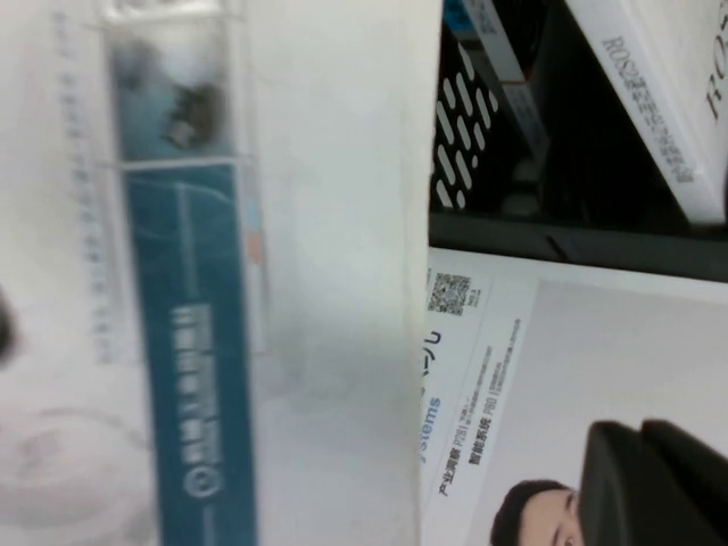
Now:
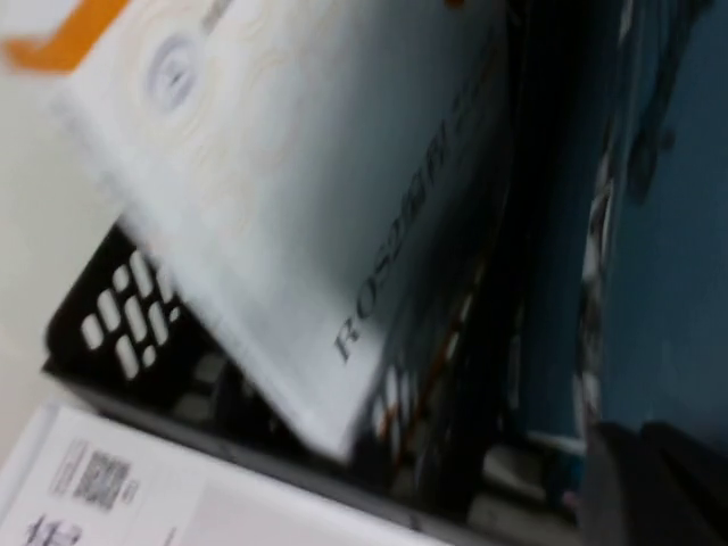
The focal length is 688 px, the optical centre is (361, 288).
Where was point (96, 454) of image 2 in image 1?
[439, 276]
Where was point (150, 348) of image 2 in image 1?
[462, 190]
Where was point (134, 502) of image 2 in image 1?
[479, 306]
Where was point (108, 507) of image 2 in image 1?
[458, 314]
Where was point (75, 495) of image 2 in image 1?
[429, 310]
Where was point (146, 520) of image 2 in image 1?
[492, 318]
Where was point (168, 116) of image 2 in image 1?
out of view
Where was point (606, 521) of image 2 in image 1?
on the gripper
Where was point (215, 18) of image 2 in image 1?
out of view
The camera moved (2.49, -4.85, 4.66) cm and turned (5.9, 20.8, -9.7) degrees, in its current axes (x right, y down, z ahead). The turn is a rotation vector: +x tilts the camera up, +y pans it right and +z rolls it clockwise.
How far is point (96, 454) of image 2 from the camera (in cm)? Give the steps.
Match in image 1: (439, 276)
Lens distortion: small
Corrected for the turn = (439, 276) rotated by (-5.9, -20.8, 9.7) degrees = (181, 340)
Parallax in y = 340 - 454 = -114 px
Pixels from centre = 340 - 288 = 52 px
Depth = (focal length * move down - pixels from centre * move ahead) / parallax = (688 * (-4.85) - 52 * 4.66) / (-114) = (-3336.8 - 242.32) / (-114) = -3579.12 / (-114) = 31.4 cm
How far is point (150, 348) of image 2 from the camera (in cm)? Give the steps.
Match in image 1: (462, 190)
Lens distortion: small
Corrected for the turn = (462, 190) rotated by (-5.9, -20.8, 9.7) degrees = (220, 258)
Parallax in y = 258 - 348 = -90 px
Pixels from centre = 258 - 288 = -30 px
Depth = (focal length * move down - pixels from centre * move ahead) / parallax = (688 * (-4.85) - (-30) * 4.66) / (-90) = (-3336.8 - (-139.8)) / (-90) = -3197 / (-90) = 35.5 cm
